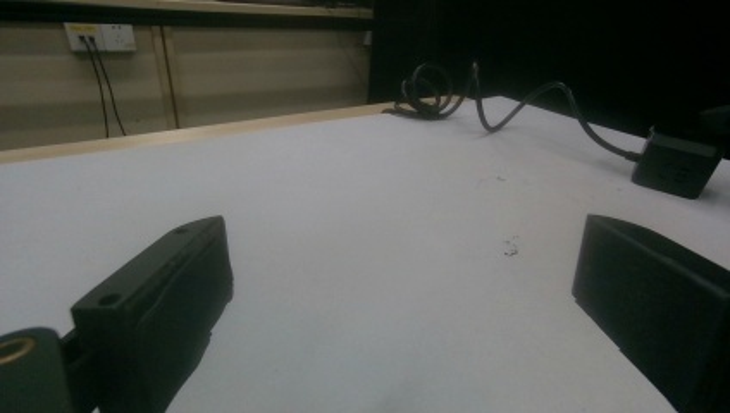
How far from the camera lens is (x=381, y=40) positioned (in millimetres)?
1295

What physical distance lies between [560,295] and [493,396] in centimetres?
9.7

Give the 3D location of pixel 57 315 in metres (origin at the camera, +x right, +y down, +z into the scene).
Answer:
(-0.156, 0.055, 0.188)

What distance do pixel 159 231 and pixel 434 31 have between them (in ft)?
3.270

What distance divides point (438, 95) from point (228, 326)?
1.516 ft

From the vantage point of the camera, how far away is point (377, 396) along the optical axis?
16.5 cm

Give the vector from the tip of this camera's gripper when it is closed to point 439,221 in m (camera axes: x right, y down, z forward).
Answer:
(0.050, 0.004, 0.187)

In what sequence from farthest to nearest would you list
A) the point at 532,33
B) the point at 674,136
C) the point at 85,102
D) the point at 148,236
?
the point at 85,102
the point at 532,33
the point at 674,136
the point at 148,236

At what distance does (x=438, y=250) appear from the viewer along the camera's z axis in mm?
264

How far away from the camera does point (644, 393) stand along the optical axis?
0.178m

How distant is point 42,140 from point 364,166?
1.281 meters

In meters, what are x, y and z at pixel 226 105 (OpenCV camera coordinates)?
(-0.551, -0.401, 1.479)

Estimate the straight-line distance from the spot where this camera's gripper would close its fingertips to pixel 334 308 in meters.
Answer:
0.110

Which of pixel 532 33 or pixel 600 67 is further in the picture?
pixel 532 33

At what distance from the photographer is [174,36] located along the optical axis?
1268 millimetres

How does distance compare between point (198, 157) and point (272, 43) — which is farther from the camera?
point (272, 43)

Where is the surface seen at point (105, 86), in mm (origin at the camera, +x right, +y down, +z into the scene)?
(-840, -389, 1201)

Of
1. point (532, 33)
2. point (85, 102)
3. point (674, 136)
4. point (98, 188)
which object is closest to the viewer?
point (98, 188)

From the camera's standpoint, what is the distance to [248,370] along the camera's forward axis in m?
0.171

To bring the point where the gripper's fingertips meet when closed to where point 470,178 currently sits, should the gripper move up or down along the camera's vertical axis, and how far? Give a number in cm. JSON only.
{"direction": "up", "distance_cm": 3.6}

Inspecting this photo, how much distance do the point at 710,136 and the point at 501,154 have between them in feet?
0.646

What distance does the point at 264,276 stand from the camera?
0.741 ft

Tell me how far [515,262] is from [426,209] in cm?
8.5

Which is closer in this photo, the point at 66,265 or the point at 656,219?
the point at 66,265

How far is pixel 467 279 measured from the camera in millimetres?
240

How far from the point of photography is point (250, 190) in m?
0.316

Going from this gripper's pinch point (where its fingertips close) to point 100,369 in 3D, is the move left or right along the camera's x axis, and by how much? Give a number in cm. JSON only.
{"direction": "left", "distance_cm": 5.1}
